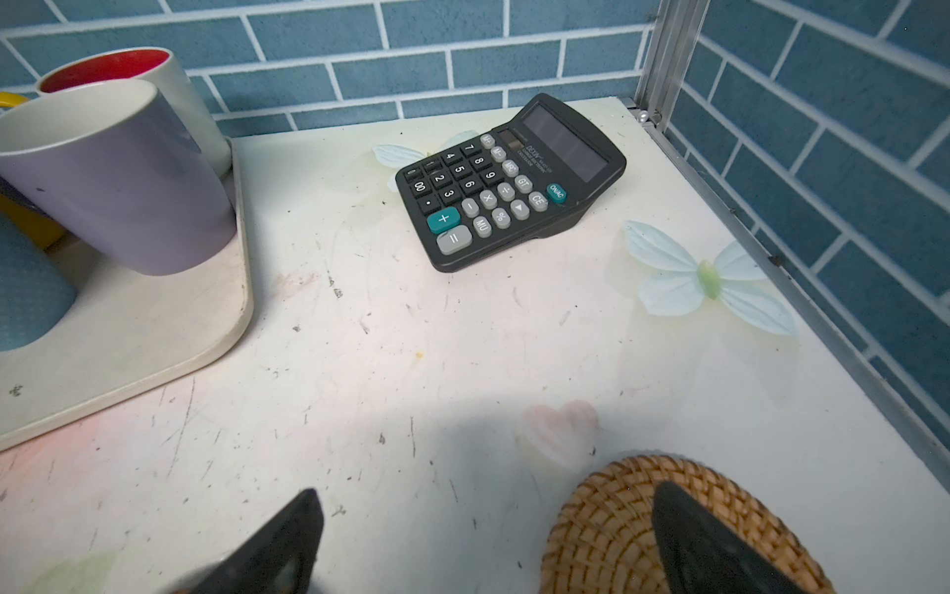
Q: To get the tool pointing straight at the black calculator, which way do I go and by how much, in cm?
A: right: 2.5 centimeters; up: 5.2 centimeters
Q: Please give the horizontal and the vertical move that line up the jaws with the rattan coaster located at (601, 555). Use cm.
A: right: 4.8 centimeters; down: 5.1 centimeters
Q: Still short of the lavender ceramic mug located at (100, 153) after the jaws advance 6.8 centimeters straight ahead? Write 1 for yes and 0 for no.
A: 1
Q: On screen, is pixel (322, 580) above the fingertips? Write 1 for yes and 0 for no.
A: 0
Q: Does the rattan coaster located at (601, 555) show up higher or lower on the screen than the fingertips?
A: lower
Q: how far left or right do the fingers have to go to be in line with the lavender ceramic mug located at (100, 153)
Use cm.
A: left: 19.8 centimeters
